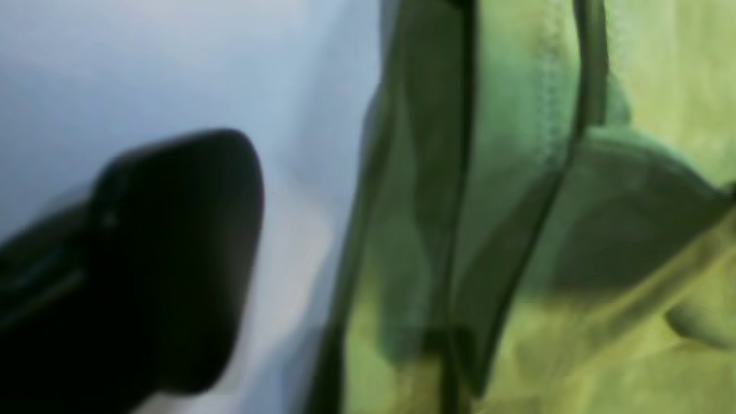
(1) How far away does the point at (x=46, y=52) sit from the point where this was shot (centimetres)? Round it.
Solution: around 12 centimetres
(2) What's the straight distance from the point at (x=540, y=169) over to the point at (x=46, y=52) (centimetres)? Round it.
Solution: around 8 centimetres
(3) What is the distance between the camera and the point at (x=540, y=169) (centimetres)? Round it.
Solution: around 9 centimetres
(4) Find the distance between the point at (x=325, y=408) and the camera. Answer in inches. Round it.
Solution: around 5 inches
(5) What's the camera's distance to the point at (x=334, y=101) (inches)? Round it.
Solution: around 5 inches
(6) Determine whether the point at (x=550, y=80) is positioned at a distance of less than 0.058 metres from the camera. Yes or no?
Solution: no
